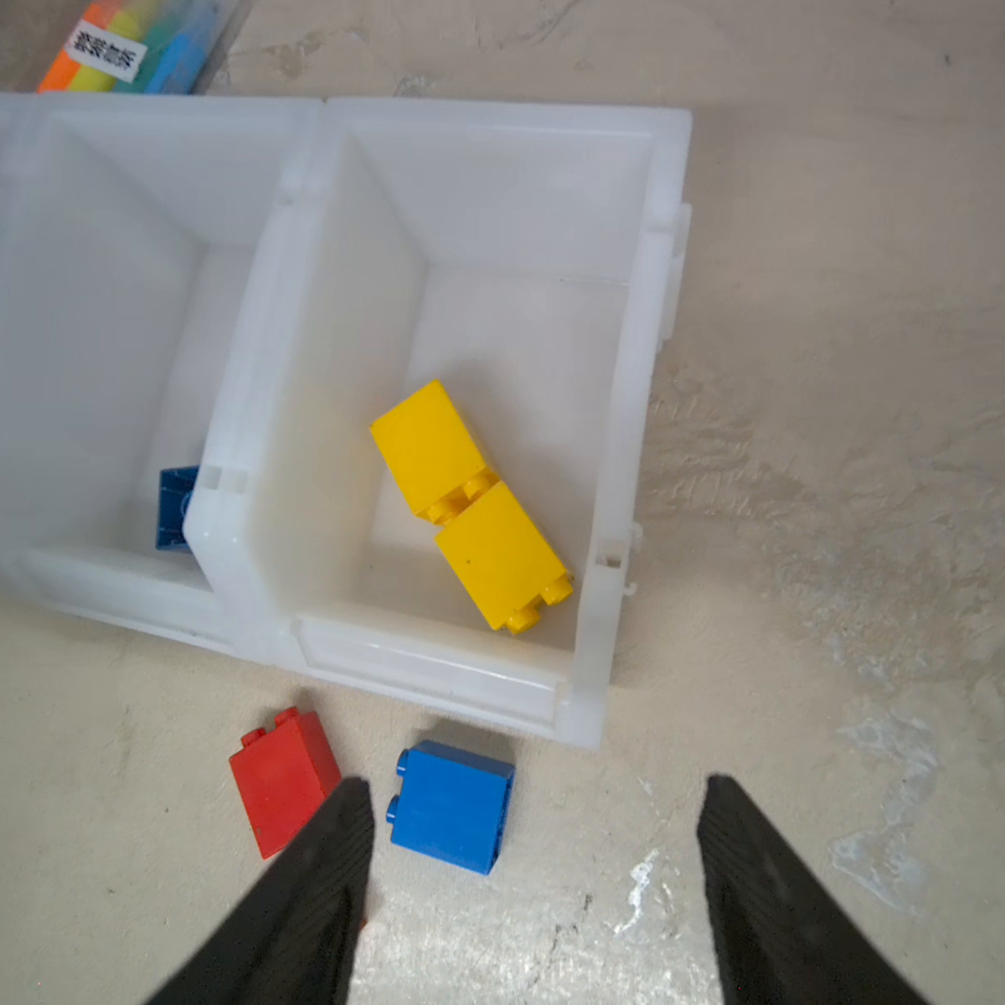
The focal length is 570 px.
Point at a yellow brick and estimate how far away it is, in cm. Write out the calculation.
Location: (509, 570)
Endpoints: (465, 509), (538, 613)
Apparent size = sqrt((538 - 465)**2 + (613 - 509)**2) = 127 px
Real size ~ 4.3 cm
Depth = focal length * real size / apparent size = 570 * 4.3 / 127 = 19.3 cm
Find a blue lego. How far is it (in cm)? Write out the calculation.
Location: (448, 811)
Endpoints: (401, 790), (505, 822)
Apparent size = sqrt((505 - 401)**2 + (822 - 790)**2) = 109 px
Real size ~ 4.0 cm
Depth = focal length * real size / apparent size = 570 * 4.0 / 109 = 20.9 cm
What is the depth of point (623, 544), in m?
0.147
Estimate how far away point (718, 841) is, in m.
0.087
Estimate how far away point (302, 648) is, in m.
0.197
